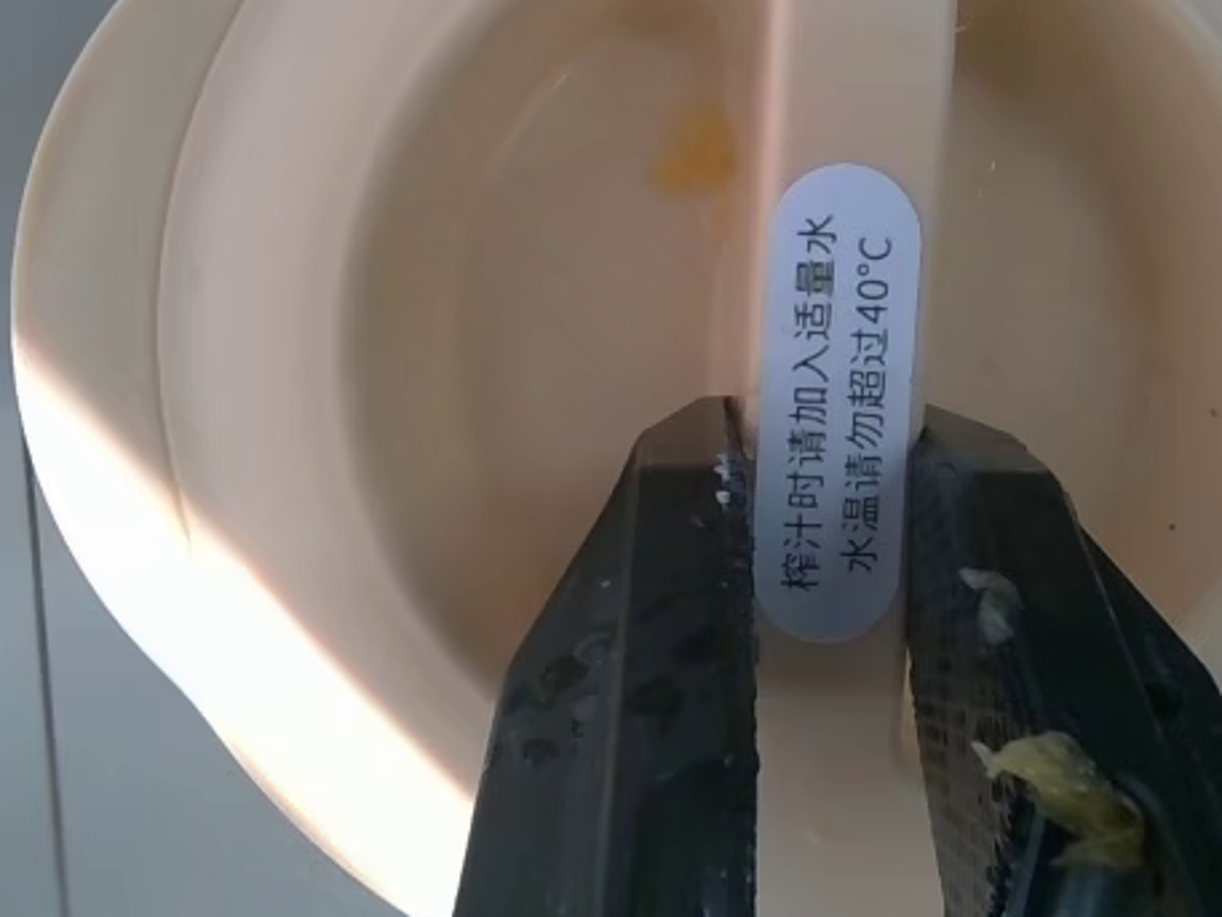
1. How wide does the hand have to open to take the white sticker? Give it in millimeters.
12
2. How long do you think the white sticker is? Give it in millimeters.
40
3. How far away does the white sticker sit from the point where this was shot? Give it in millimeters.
88
